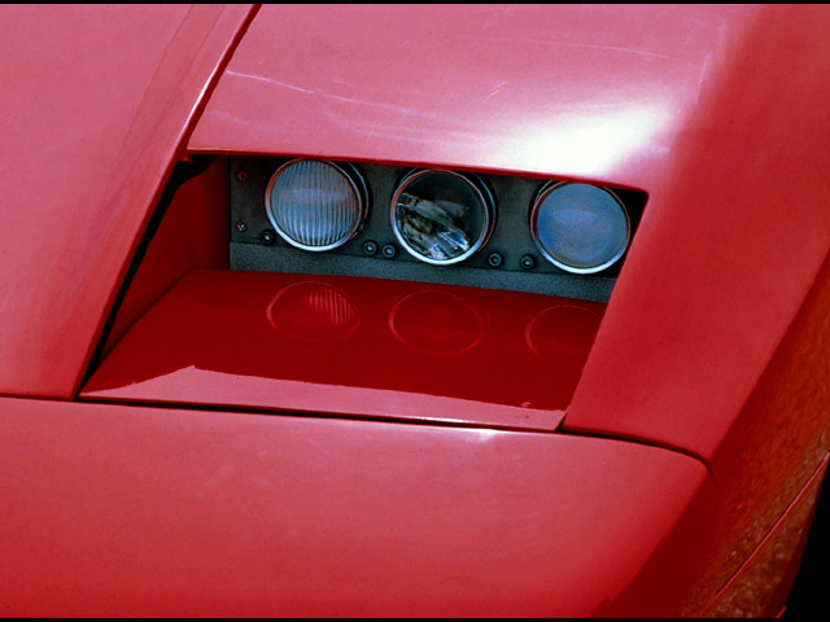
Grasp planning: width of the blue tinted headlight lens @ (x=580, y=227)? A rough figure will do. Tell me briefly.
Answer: 0.1 meters, roughly.
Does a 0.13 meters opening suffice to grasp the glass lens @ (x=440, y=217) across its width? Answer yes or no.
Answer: yes
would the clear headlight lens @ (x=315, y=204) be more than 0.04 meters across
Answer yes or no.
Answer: yes
